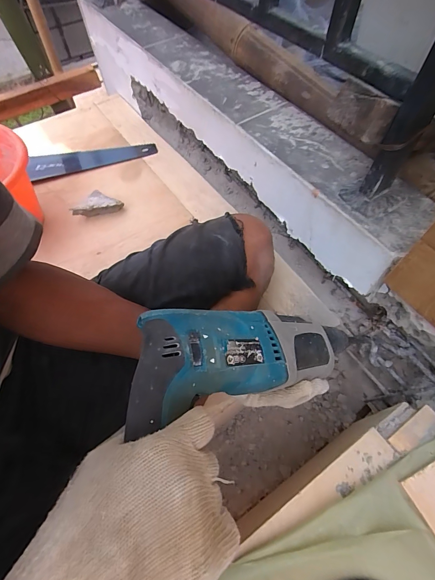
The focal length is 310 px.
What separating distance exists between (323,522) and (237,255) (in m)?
0.349

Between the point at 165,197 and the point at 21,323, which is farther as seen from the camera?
the point at 165,197

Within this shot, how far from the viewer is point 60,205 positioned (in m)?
0.691

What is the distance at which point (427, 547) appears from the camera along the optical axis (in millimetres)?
362

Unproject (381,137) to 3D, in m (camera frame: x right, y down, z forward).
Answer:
(0.177, -0.165, 0.331)

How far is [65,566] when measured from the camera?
0.527 feet

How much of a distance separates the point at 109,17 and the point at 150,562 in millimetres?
959

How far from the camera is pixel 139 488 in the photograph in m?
0.185

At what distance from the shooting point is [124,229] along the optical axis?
0.631 meters

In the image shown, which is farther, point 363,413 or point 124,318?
point 363,413

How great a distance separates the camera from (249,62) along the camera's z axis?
554 millimetres

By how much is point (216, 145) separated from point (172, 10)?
1.230 feet

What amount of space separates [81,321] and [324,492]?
373 millimetres

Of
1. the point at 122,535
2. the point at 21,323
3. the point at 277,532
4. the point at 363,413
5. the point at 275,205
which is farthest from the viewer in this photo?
the point at 363,413

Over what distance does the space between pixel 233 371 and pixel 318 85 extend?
18.30 inches

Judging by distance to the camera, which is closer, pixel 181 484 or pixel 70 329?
pixel 181 484

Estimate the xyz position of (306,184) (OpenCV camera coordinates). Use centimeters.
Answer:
(12.4, -14.7, 42.5)

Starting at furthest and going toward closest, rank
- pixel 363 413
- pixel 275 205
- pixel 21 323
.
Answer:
pixel 363 413 → pixel 275 205 → pixel 21 323

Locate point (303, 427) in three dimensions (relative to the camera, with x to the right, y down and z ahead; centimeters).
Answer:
(18.1, 29.0, 64.9)

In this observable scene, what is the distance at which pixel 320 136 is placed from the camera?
1.537 feet

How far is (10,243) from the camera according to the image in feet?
0.982

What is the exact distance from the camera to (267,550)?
36.2 centimetres

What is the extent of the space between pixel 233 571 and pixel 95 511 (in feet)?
0.903
